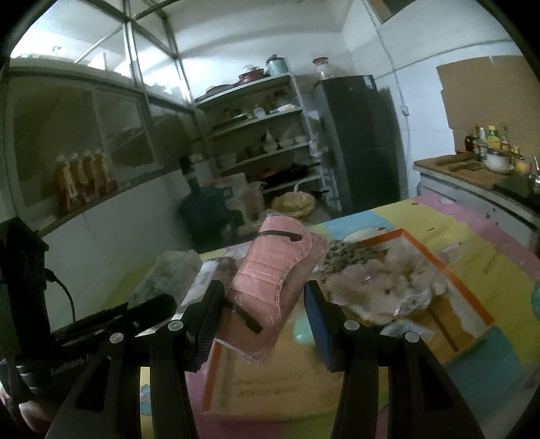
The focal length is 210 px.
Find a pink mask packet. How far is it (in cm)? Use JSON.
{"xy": [273, 283], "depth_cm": 11.2}
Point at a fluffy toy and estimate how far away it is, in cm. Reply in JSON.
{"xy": [381, 287], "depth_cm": 16.4}
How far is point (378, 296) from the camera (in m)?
0.159
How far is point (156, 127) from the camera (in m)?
1.177
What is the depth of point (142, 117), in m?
1.011
